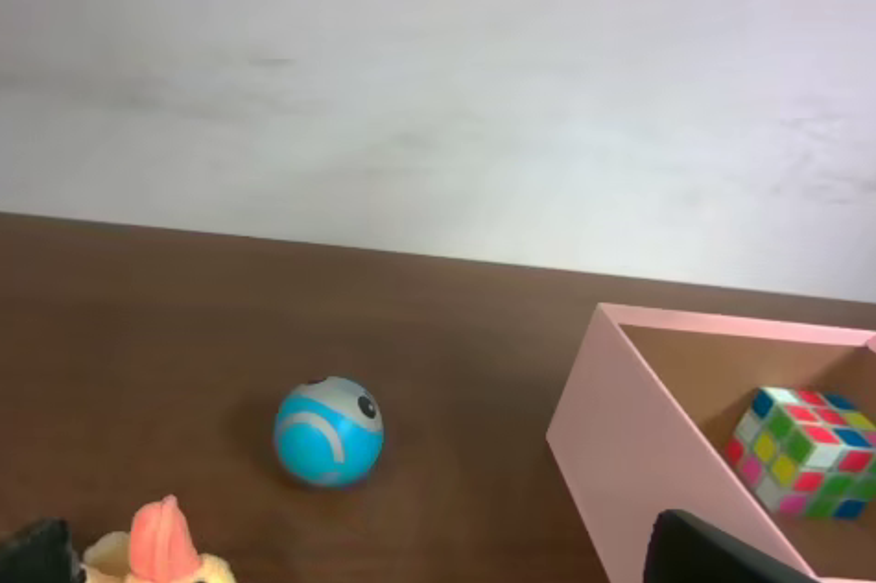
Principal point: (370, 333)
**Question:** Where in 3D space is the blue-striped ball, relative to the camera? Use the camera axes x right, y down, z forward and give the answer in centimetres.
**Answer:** (-2.1, 5.0, 29.7)

